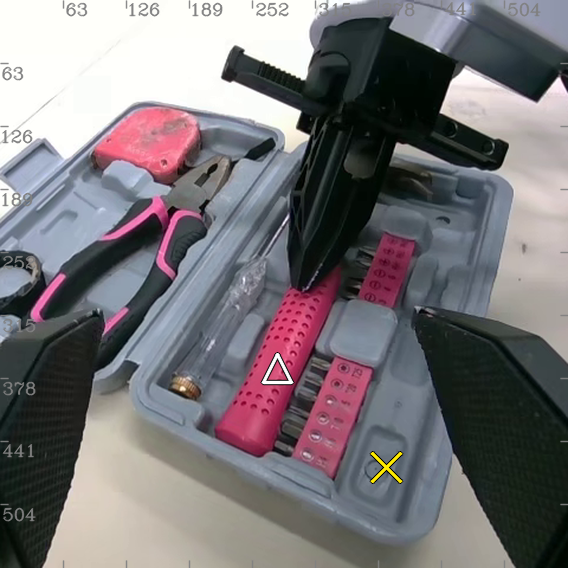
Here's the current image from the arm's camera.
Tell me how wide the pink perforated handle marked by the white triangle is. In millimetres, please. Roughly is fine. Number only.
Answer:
19
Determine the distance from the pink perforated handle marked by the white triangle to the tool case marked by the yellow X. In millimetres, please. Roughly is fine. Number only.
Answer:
54
